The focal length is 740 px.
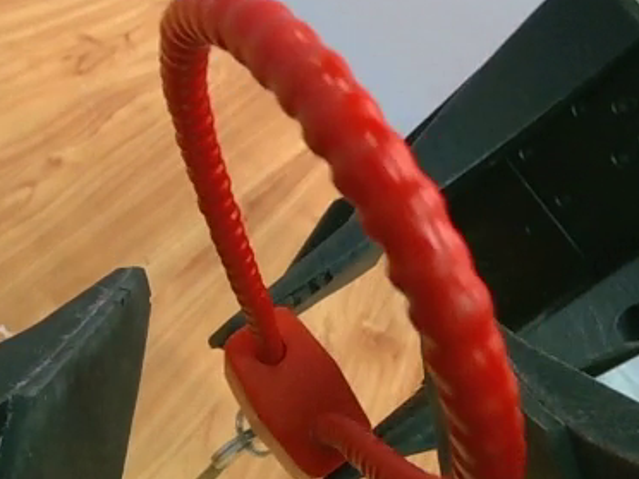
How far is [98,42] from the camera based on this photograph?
1.873ft

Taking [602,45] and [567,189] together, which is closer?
[602,45]

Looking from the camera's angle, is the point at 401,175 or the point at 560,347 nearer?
the point at 401,175

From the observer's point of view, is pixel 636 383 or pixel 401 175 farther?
pixel 636 383

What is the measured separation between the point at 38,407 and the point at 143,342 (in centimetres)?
6.1

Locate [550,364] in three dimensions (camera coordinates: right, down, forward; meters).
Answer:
(0.031, 0.017, 0.102)

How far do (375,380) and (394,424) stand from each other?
1.305ft

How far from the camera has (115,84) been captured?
1.824 feet

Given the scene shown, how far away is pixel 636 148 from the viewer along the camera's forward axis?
178 millimetres

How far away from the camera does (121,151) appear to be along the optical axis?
519mm

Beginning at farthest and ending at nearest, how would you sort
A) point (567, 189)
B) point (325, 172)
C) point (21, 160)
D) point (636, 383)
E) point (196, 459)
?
1. point (636, 383)
2. point (325, 172)
3. point (21, 160)
4. point (196, 459)
5. point (567, 189)

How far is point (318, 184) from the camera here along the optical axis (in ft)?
2.144

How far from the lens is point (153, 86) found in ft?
1.913

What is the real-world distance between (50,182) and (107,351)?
0.375m

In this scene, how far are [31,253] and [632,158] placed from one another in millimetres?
345

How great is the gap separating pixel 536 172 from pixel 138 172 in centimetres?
37.5

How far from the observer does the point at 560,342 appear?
16.6 centimetres

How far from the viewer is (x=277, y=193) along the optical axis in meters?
0.608

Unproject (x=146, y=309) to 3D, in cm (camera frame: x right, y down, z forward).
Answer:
(-3.5, 1.4, 14.9)

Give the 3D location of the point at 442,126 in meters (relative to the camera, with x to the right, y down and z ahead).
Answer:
(0.029, -0.027, 0.175)

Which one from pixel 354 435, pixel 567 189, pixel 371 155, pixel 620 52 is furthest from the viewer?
pixel 567 189

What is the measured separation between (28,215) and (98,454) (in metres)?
0.356

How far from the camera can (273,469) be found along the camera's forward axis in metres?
0.448
